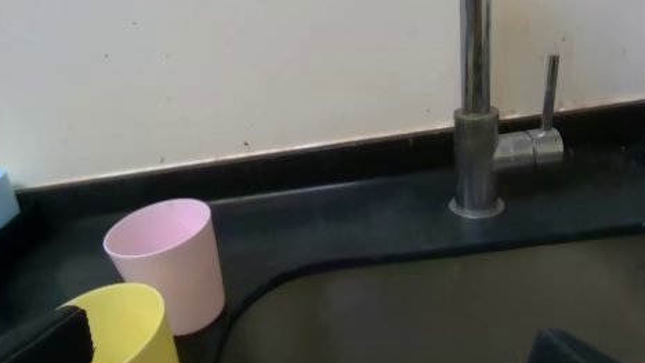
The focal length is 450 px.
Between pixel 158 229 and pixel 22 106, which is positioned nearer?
pixel 158 229

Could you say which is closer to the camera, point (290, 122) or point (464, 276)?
point (464, 276)

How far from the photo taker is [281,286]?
0.375 m

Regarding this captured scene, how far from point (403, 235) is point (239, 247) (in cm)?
15.7

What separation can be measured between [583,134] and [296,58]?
323 mm

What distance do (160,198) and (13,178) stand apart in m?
0.181

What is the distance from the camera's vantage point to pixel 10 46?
1.519 feet

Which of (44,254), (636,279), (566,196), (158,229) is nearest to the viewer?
(158,229)

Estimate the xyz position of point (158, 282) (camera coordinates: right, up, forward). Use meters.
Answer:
(-0.111, -0.068, 0.302)

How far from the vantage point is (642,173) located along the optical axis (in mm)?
446

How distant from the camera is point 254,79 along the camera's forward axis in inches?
18.97

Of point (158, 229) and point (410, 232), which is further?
point (410, 232)

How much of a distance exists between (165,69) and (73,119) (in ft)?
0.405

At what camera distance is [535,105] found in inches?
19.63

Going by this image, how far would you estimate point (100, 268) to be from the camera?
44.5cm

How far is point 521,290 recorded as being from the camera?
0.382 meters

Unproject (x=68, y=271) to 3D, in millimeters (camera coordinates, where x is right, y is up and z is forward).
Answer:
(-257, -91, 447)

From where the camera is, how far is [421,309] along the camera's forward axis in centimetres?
38.5

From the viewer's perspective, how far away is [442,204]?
442 mm

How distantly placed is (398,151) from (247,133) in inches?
6.64

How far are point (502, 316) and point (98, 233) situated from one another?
426 mm

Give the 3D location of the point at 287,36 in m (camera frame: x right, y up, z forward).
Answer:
(-0.036, 0.149, 0.464)

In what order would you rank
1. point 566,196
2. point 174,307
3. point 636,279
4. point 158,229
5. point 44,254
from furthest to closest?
point 44,254 → point 566,196 → point 636,279 → point 158,229 → point 174,307
